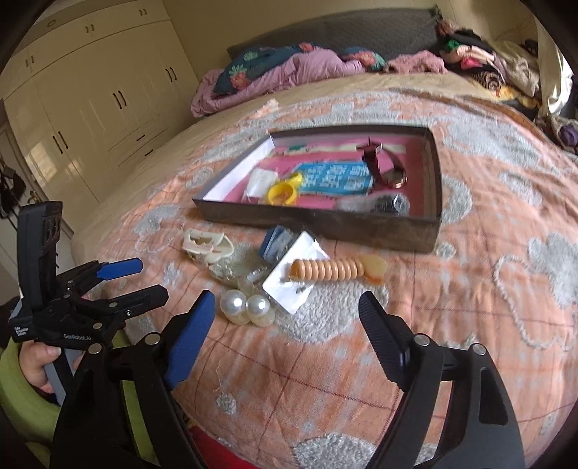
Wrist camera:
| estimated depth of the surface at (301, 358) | 149 millimeters |
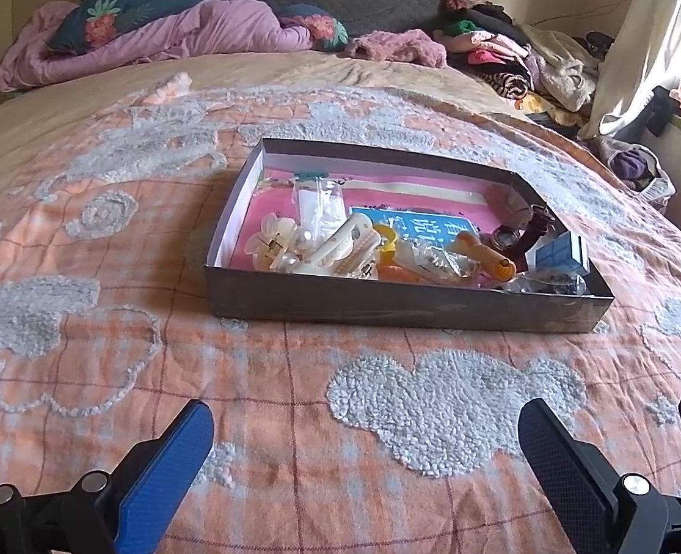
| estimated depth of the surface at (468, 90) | 1048 millimeters |
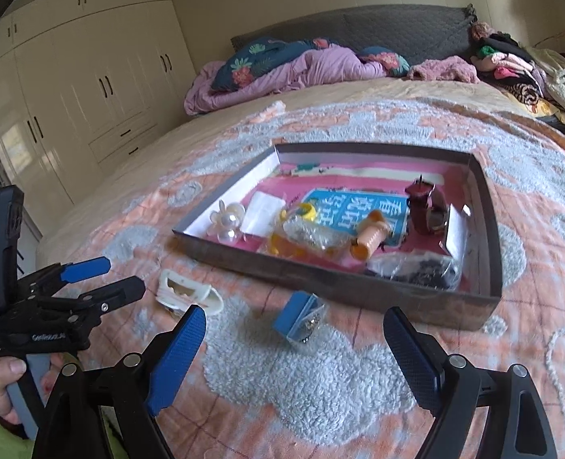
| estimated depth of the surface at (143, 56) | 1790 millimeters |
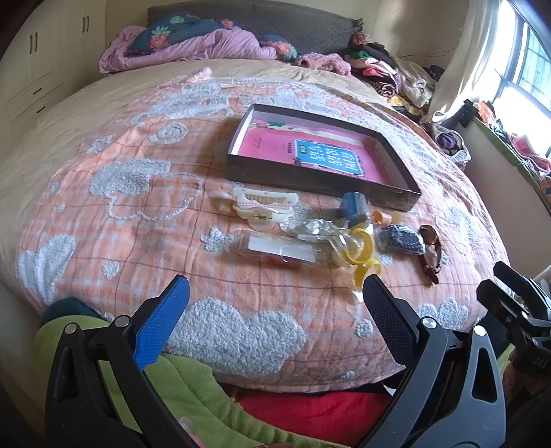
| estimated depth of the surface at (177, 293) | 90 millimeters |
